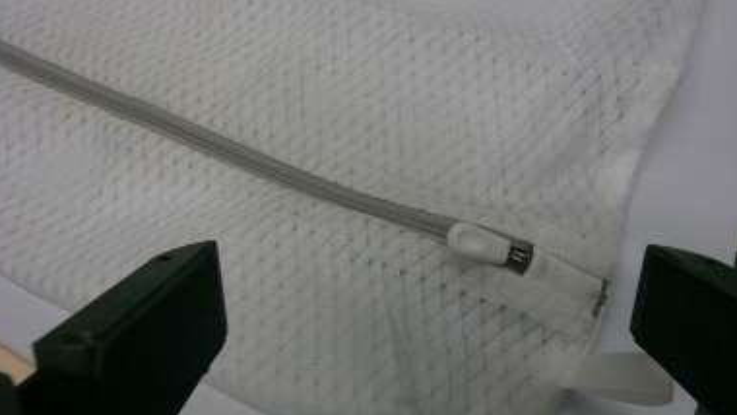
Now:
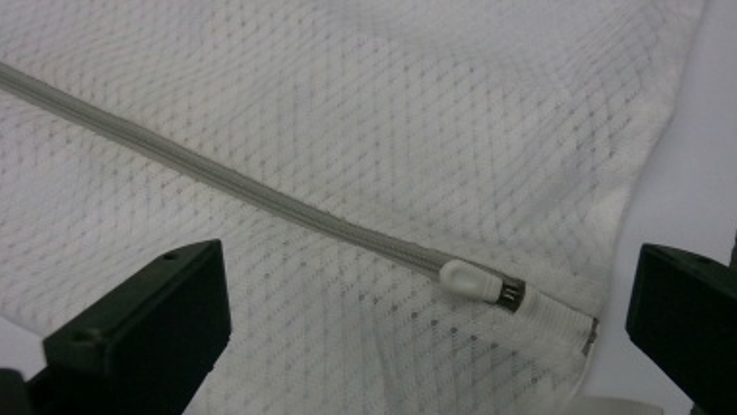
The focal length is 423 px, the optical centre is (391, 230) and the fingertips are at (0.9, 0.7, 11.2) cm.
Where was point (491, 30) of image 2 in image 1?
[497, 0]
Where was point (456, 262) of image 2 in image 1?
[463, 226]
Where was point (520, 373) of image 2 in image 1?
[530, 334]
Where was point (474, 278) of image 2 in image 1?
[481, 241]
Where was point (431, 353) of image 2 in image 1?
[440, 316]
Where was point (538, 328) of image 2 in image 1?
[547, 290]
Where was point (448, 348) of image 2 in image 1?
[457, 310]
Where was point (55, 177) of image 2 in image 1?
[72, 156]
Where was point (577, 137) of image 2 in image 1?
[585, 102]
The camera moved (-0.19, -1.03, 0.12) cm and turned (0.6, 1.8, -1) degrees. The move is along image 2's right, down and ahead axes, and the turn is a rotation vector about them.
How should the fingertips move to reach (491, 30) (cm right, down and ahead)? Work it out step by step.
Match in image 1: (497, 0)
Lens distortion: small
Corrected for the turn = (497, 0) rotated by (-0.6, -1.8, 1) degrees = (486, 9)
Parallax in y = 9 - 30 = -21 px
Pixels from centre = 9 - 230 = -221 px
Depth = (focal length × move down - pixels from centre × move ahead) / parallax = (423 × (-1.03) - (-221) × 0.12) / (-21) = (-435.69 - (-26.52)) / (-21) = -409.17 / (-21) = 19.5 cm
Right of the camera = (x - centre x) × depth / focal length = (491 - 391) × 19.5 / 423 = 4.6 cm
Down from the camera = (y - centre y) × depth / focal length = (30 - 230) × 19.5 / 423 = -9.2 cm
Offset = (right, down, depth) - fingertips = (4.6, -9.2, 19.5) - (0.9, 0.7, 11.2) = (3.7, -9.9, 8.3) cm
Would closing now pinch that exact spot? no
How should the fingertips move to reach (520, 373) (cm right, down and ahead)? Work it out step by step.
Match in image 1: (530, 334)
Lens distortion: small
Corrected for the turn = (530, 334) rotated by (-0.6, -1.8, 1) degrees = (514, 340)
Parallax in y = 340 - 373 = -33 px
Pixels from centre = 340 - 230 = 110 px
Depth = (focal length × move down - pixels from centre × move ahead) / parallax = (423 × (-1.03) - 110 × 0.12) / (-33) = (-435.69 - 13.2) / (-33) = -448.89 / (-33) = 13.6 cm
Right of the camera = (x - centre x) × depth / focal length = (520 - 391) × 13.6 / 423 = 4.1 cm
Down from the camera = (y - centre y) × depth / focal length = (373 - 230) × 13.6 / 423 = 4.6 cm
Offset = (right, down, depth) - fingertips = (4.1, 4.6, 13.6) - (0.9, 0.7, 11.2) = (3.2, 3.9, 2.4) cm
Would closing now pinch that exact spot? no
